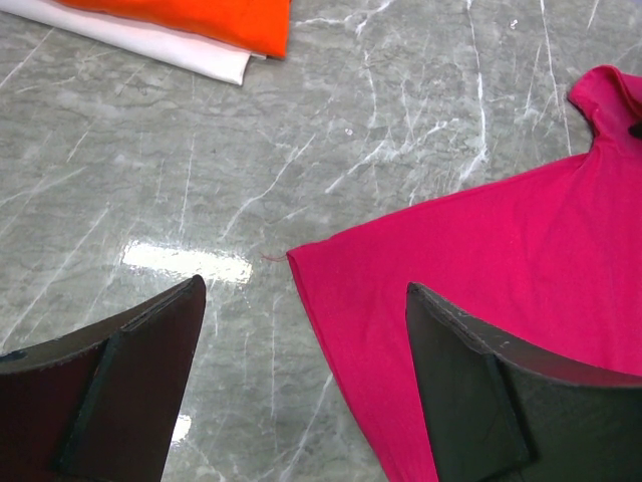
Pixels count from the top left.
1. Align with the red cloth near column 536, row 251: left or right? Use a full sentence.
Aligning the TCP with the red cloth near column 536, row 251 requires a shift to the right.
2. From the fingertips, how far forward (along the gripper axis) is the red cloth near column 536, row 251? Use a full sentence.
The forward offset of the red cloth near column 536, row 251 from the gripper's fingertips along the gripper's pointing direction is 166 mm.
